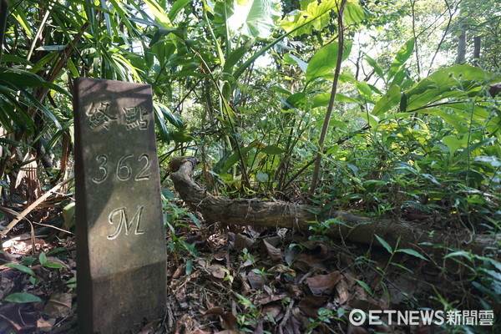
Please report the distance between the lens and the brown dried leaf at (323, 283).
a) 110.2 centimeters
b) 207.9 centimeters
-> a)
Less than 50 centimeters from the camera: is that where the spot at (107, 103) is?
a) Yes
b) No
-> b)
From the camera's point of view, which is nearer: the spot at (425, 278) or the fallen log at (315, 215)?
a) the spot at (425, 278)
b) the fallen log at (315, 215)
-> a)
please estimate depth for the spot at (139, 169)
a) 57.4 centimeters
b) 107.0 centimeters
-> b)
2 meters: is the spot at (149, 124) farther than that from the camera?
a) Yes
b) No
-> b)
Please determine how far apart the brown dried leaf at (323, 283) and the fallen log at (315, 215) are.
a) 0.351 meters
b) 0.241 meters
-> b)
